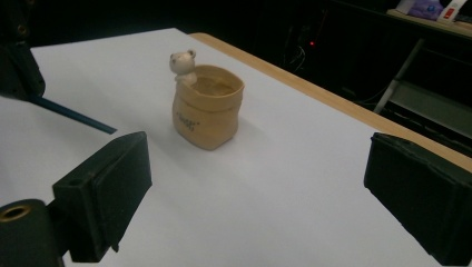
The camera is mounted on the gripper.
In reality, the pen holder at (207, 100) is 7.4 centimetres wide.
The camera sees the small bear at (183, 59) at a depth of 25.2 centimetres.
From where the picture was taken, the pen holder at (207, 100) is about 24.9 centimetres away.
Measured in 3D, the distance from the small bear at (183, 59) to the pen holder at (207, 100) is 5.1 centimetres.
